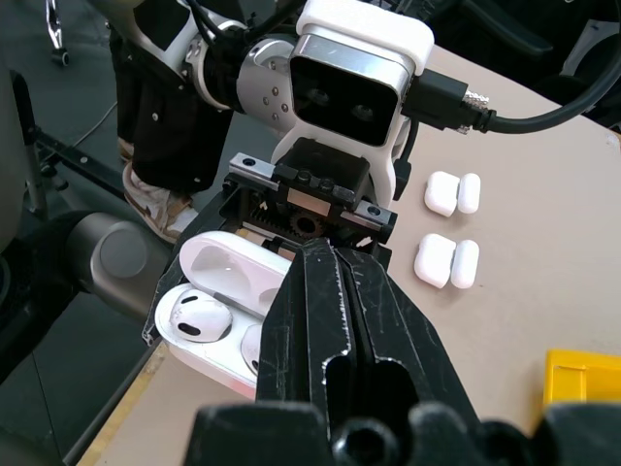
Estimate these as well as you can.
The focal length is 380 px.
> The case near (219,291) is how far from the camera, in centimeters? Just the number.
11
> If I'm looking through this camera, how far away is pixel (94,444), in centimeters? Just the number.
24
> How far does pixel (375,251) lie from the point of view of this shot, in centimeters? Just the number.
16
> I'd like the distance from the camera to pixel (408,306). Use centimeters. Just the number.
7
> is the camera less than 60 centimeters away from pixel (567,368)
yes
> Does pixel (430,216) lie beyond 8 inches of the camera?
yes
